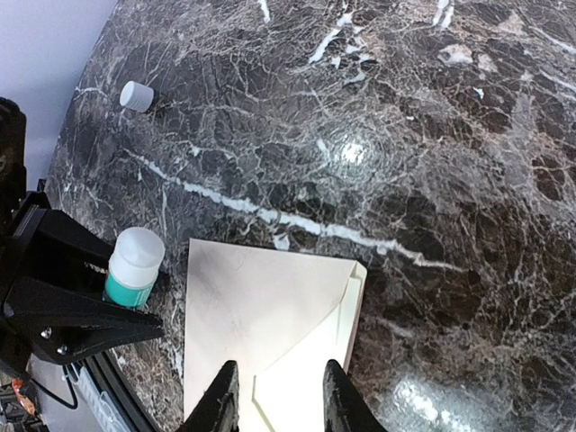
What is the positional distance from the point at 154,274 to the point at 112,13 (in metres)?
0.456

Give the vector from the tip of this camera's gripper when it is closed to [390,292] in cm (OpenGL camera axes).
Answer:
(4.8, 1.8, -3.3)

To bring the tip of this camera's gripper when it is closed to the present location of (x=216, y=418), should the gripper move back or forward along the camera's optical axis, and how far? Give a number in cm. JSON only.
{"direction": "back", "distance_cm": 3.2}

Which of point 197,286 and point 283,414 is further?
point 197,286

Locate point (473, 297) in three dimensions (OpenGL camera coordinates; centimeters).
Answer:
(8.0, -3.3, -10.7)

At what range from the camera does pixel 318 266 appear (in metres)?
0.146

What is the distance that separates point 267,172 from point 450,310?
115mm

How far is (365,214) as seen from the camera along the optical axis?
136 millimetres

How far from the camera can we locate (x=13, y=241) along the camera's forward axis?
11.9 centimetres

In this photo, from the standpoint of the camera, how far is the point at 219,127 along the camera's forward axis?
192 mm

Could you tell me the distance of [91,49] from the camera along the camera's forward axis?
1.267 feet

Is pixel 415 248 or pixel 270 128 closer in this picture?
pixel 415 248

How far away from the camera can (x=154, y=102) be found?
24.0 centimetres

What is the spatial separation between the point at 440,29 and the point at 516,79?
45 millimetres

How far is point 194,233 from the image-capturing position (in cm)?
19.5

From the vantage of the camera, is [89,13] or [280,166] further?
[89,13]

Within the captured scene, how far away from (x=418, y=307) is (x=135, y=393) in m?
0.254

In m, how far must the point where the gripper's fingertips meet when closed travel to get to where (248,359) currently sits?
0.077

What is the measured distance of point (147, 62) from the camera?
0.259 meters

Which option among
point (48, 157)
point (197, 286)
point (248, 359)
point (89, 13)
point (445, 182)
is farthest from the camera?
point (48, 157)

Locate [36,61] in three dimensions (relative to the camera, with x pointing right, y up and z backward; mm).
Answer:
(-381, 243, -336)

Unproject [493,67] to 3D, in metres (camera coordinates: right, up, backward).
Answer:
(0.097, 0.068, -0.105)

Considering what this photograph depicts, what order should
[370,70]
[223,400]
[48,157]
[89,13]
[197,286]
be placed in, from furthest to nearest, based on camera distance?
[48,157], [89,13], [197,286], [370,70], [223,400]

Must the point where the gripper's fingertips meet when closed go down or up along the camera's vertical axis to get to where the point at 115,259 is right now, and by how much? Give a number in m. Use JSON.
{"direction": "up", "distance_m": 0.034}

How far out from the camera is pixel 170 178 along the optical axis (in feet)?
0.705

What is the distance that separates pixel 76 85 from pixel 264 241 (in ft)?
1.533

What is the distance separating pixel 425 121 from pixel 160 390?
25.7cm
